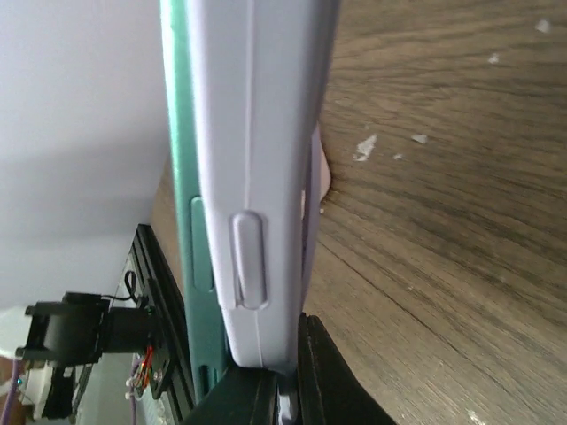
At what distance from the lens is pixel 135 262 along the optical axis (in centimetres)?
69.9

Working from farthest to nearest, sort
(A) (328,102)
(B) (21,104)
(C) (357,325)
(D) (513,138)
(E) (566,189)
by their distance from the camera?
(B) (21,104) > (A) (328,102) > (C) (357,325) > (D) (513,138) > (E) (566,189)

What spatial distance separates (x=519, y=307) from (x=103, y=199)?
0.726m

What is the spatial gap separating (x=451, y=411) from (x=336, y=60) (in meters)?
0.262

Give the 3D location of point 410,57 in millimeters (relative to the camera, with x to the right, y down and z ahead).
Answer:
(85, -102, 227)

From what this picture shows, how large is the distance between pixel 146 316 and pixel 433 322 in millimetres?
421

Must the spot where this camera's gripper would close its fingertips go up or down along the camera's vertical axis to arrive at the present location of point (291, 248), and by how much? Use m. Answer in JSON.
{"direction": "up", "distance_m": 0.030}

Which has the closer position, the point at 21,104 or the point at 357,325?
the point at 357,325

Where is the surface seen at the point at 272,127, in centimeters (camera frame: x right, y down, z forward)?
(-0.1, -0.9, 3.6)

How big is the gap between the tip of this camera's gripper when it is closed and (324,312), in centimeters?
15.3

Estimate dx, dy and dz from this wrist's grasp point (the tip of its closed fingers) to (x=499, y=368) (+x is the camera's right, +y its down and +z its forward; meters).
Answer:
(0.093, 0.034, 0.054)

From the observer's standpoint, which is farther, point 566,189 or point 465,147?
point 465,147

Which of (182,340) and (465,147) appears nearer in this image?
(465,147)

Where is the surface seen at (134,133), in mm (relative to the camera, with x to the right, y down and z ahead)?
(-293, -157, 683)

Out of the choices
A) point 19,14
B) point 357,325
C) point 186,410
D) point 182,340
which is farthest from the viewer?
point 19,14

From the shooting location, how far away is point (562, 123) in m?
0.150

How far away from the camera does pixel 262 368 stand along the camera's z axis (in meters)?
0.065

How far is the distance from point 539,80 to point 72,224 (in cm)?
76.2

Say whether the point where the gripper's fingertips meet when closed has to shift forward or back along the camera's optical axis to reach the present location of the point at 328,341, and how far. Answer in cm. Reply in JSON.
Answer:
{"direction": "back", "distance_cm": 2.0}

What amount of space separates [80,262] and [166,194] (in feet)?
0.924

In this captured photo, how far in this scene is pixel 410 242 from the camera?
0.198m

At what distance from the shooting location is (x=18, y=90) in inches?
22.59

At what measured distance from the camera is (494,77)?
17.8 centimetres

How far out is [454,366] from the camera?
0.538ft

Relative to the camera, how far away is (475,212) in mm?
172

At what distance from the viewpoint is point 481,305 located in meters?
0.160

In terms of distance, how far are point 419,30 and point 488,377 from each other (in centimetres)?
20.7
